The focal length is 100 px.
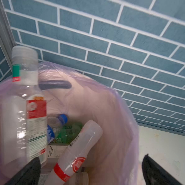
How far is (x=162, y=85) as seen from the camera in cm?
40.5

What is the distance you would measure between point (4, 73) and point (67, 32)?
263 mm

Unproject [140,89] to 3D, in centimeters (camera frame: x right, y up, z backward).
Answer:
(19.6, 0.9, -43.0)

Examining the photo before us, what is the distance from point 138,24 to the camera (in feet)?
0.94

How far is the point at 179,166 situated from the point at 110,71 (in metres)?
0.53

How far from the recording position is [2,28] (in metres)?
0.32

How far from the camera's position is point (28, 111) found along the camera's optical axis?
160mm

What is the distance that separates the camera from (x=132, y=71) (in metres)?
0.38

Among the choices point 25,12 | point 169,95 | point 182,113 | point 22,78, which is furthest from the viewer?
point 182,113

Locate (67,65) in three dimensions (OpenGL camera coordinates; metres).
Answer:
(-0.094, 0.090, -0.393)

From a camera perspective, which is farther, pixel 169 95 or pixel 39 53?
pixel 169 95

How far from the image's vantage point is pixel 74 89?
26.0 centimetres

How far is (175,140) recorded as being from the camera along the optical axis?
55.2 centimetres

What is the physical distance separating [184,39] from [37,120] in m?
0.40

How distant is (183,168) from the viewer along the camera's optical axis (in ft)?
1.53

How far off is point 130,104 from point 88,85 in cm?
33.7

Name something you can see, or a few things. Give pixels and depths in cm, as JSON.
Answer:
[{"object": "red-label bottle", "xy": [30, 112], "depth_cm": 16.1}]

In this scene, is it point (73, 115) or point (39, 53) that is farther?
point (39, 53)
